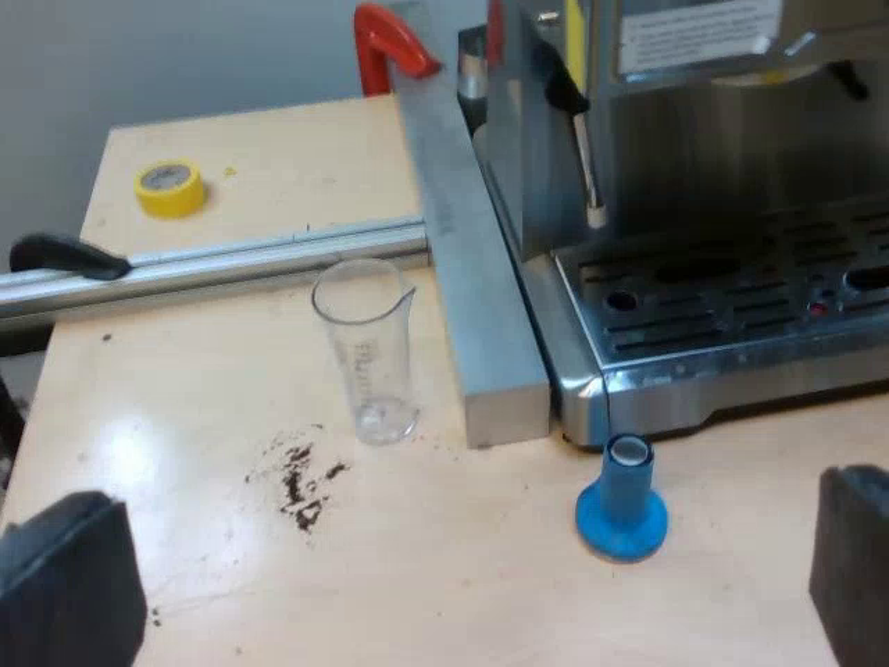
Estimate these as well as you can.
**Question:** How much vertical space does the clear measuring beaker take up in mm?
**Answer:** I'd say 113mm.

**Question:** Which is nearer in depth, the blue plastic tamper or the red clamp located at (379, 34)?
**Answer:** The closer one is the blue plastic tamper.

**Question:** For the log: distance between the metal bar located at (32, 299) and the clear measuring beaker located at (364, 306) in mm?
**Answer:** Best guess: 271mm.

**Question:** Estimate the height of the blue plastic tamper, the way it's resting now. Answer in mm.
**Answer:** It stands 71mm high.

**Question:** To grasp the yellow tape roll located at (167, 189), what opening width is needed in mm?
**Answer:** Best guess: 53mm.

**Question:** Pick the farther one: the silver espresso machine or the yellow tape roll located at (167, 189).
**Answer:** It's the yellow tape roll.

